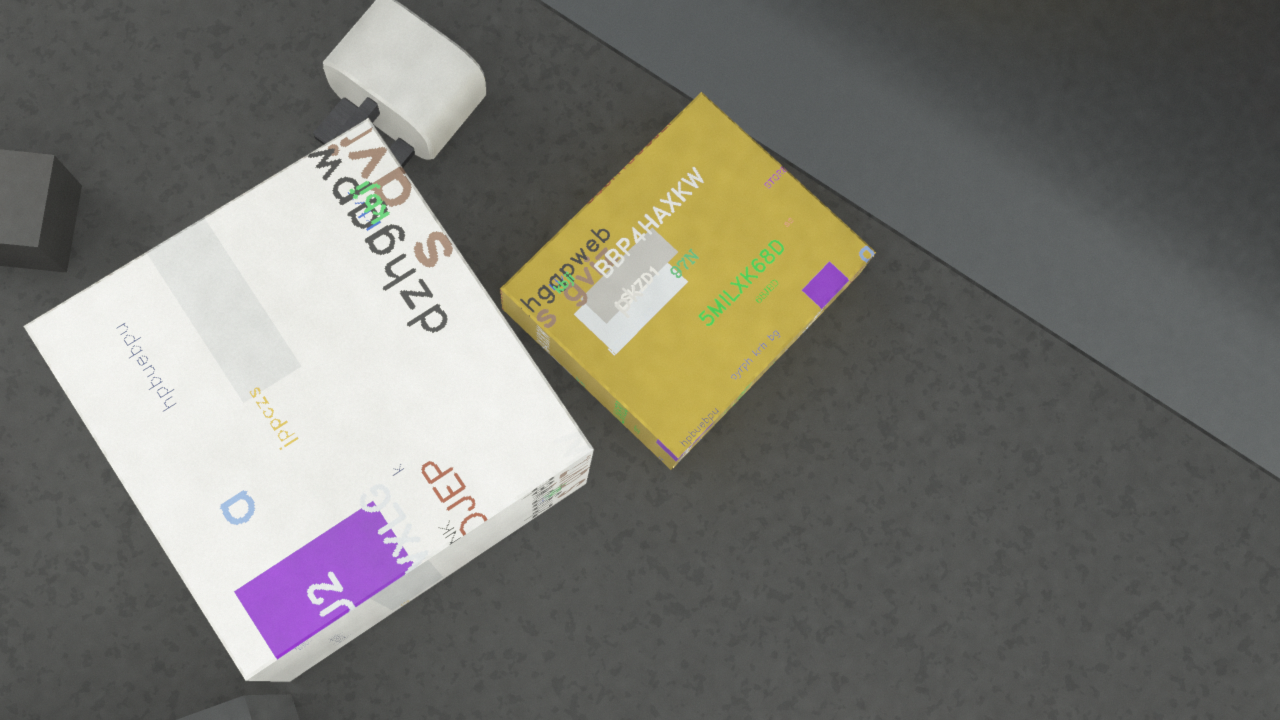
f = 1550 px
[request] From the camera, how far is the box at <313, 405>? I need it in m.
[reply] Around 0.405 m
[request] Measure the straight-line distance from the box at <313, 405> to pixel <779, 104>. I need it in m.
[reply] Around 0.237 m
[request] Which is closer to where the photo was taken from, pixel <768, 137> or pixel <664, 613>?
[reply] Pixel <664, 613>
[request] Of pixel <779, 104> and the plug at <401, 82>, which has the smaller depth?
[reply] The plug at <401, 82>
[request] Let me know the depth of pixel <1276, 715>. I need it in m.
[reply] Around 0.476 m
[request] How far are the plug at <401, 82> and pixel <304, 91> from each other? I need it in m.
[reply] Around 0.048 m
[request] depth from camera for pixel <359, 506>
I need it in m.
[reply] Around 0.401 m
